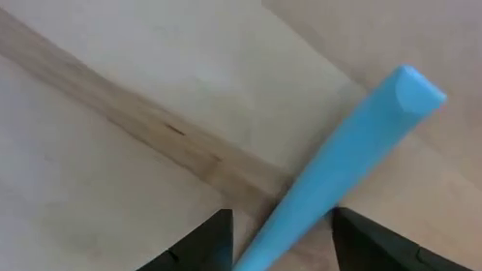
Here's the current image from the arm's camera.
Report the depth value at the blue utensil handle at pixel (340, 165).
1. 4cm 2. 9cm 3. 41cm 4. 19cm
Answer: 2
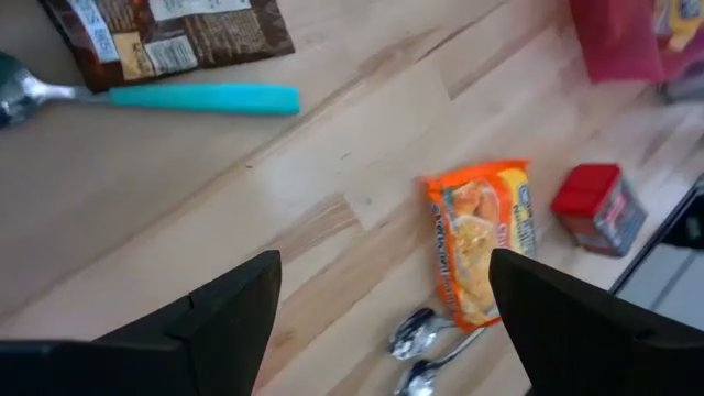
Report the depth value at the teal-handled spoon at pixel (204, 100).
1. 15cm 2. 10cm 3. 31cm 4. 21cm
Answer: 4
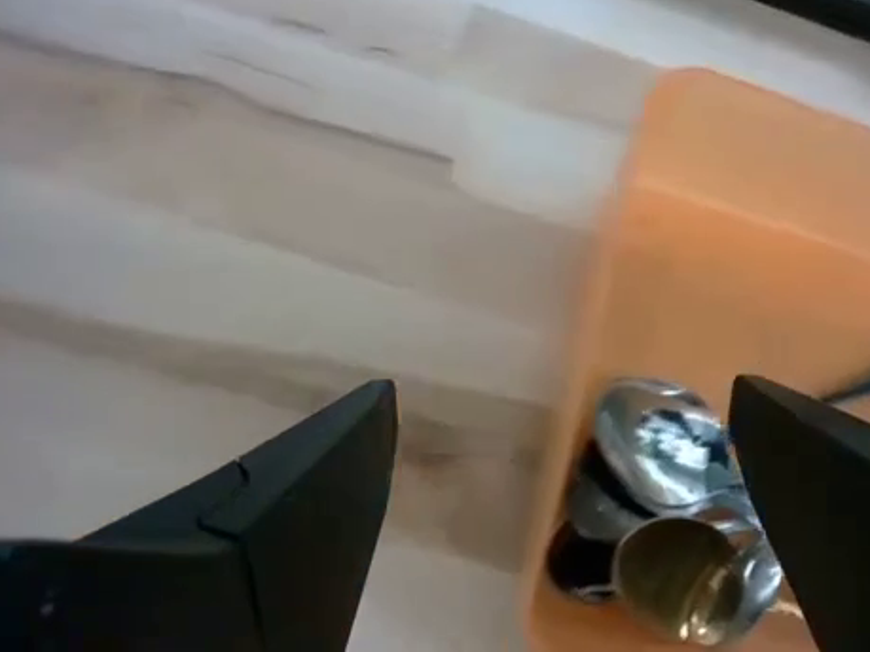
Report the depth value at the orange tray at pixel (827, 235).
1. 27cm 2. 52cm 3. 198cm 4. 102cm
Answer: 1
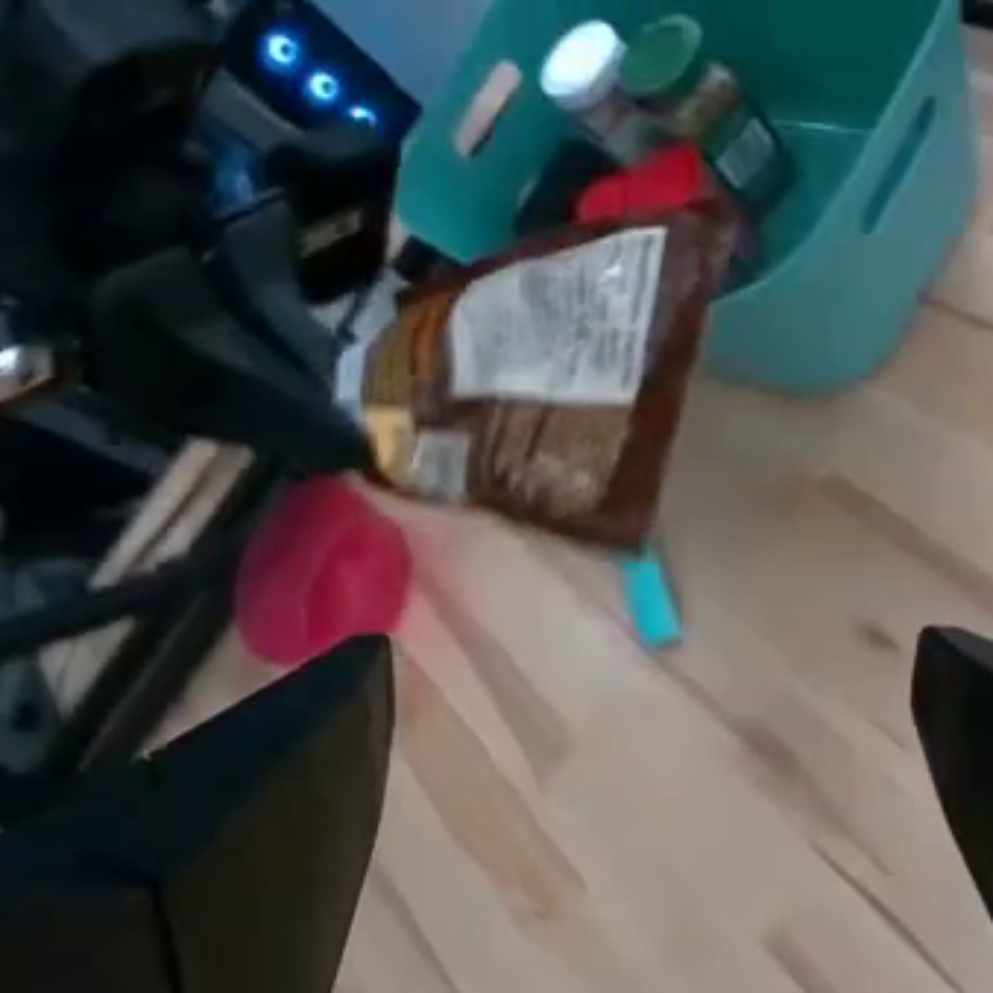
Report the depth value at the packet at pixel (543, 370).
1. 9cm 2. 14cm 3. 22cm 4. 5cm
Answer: 3
